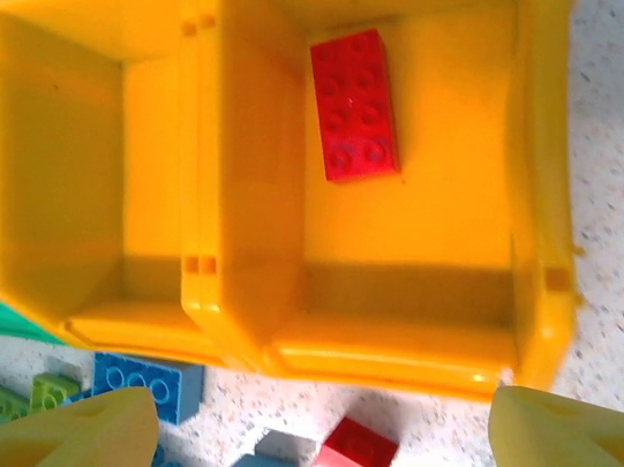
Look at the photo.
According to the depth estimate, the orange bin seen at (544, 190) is 13 cm from the camera.
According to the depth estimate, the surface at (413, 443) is 22 cm from the camera.
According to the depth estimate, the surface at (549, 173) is 12 cm from the camera.
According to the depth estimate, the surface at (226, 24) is 16 cm from the camera.
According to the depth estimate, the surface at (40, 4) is 20 cm from the camera.
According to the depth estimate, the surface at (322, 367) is 19 cm from the camera.
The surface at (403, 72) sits 21 cm from the camera.
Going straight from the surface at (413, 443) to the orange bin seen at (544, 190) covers 15 cm.
